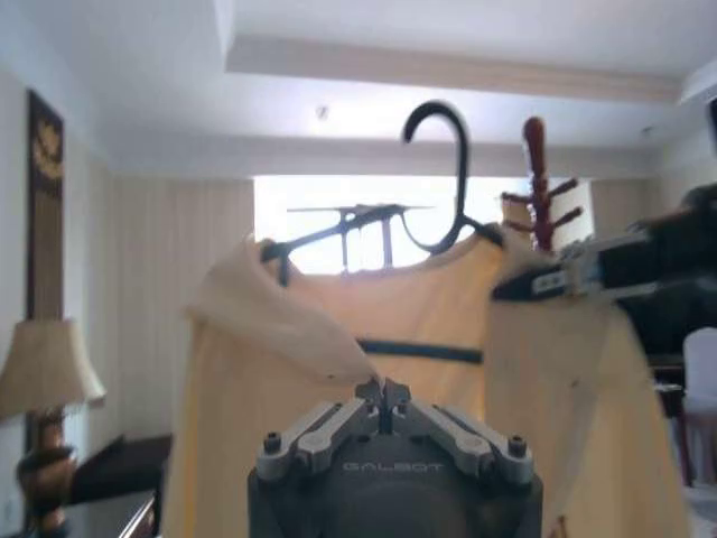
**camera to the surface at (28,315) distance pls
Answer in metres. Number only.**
1.89

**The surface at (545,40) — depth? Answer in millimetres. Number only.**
2721

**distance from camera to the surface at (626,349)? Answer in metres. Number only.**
0.31

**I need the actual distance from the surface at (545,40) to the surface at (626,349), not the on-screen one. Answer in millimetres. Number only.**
2977

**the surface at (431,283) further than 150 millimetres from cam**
yes

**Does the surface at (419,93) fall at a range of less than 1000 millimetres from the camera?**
no

